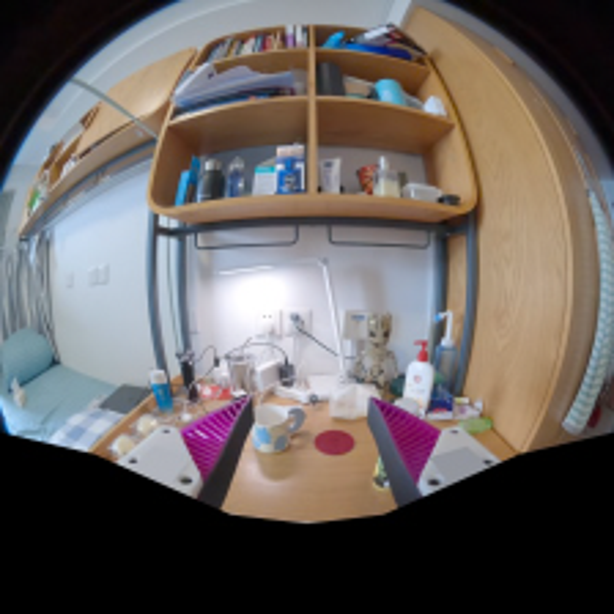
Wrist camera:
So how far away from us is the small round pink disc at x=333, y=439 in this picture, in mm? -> Its depth is about 478 millimeters.
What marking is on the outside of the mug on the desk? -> Blue-grey patches
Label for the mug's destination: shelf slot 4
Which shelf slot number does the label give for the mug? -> Slot 4
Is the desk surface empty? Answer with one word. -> No
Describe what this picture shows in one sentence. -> A two-jawed gripper reaches over a cluttered wooden desk with a mug, bottles and a lamp, beneath wooden shelves and beside a bed.
